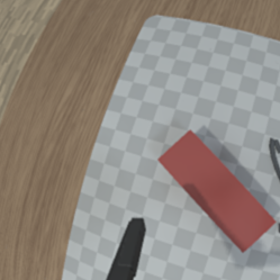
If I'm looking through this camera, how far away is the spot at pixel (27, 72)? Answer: 0.294 m
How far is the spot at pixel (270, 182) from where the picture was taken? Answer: 0.186 m
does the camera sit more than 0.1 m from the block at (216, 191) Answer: yep
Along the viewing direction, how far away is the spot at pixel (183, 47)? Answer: 0.236 m
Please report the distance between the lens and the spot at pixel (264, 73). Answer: 0.207 m
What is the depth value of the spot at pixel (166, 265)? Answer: 0.198 m
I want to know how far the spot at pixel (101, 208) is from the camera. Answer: 0.226 m
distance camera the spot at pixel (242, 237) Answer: 0.158 m
